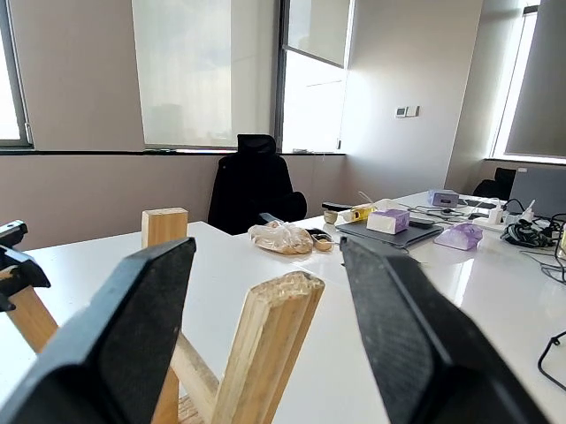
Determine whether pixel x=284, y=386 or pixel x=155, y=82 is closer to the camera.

pixel x=284, y=386

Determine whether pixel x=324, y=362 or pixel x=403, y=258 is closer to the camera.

pixel x=403, y=258

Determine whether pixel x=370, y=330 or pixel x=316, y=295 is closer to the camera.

pixel x=370, y=330

